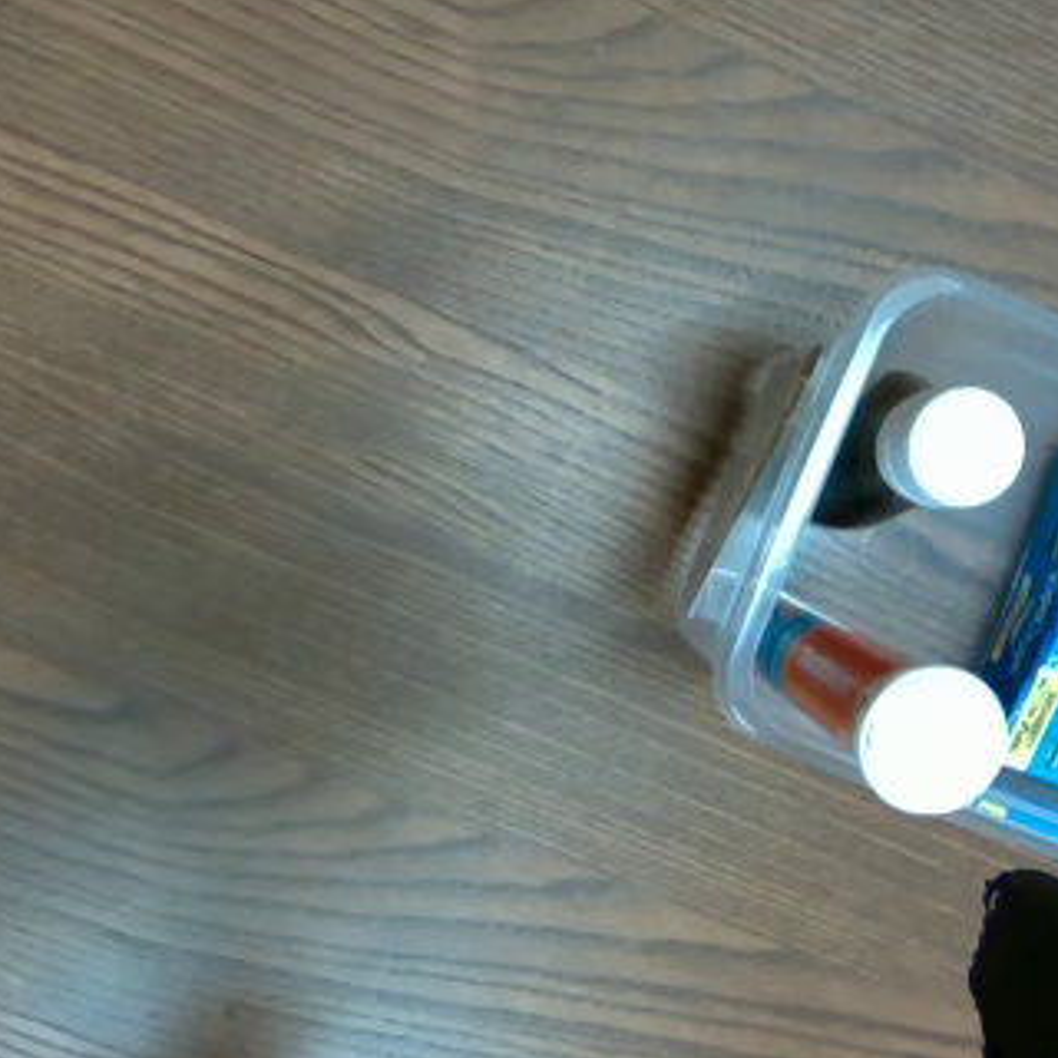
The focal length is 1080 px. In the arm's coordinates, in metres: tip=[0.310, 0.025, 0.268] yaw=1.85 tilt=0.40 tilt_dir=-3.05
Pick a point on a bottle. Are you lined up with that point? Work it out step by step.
Bottle: pixel (930, 454)
Where the gripper would land: (393, 575)
Gap right in the picture ≈ 0.128 m
Gap up in the picture ≈ 0.042 m
Picture right, in the arm's axes = (cos(yaw), sin(yaw)) = (cos(1.85), sin(1.85)) = (-0.276, 0.961)
Picture up, in the arm's axes = (-sin(yaw), cos(yaw)) = (-0.961, -0.276)
Move = gap right × picture right + gap up × picture up = 0.128 × (-0.276, 0.961) + 0.042 × (-0.961, -0.276) = (-0.076, 0.111) m
Goal = tip + move = (0.310, 0.025) + (-0.076, 0.111) = (0.234, 0.136) m
Length of the move = √((-0.076)² + 0.111²) = 0.135 m
Lined up (within 0.02 m)? 0.135 ≥ 0.02, so no
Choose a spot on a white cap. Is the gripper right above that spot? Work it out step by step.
White cap: pixel (930, 742)
Where the gripper would land: (393, 575)
Gap right in the picture ≈ 0.117 m
Gap up in the picture ≈ -0.022 m
Picture right, in the arm's axes = (cos(yaw), sin(yaw)) = (cos(1.85), sin(1.85)) = (-0.276, 0.961)
Picture up, in the arm's axes = (-sin(yaw), cos(yaw)) = (-0.961, -0.276)
Move = gap right × picture right + gap up × picture up = 0.117 × (-0.276, 0.961) + (-0.022) × (-0.961, -0.276) = (-0.011, 0.119) m
Goal = tip + move = (0.310, 0.025) + (-0.011, 0.119) = (0.299, 0.144) m
Length of the move = √((-0.011)² + 0.119²) = 0.120 m
Lined up (within 0.02 m)? 0.120 ≥ 0.02, so no
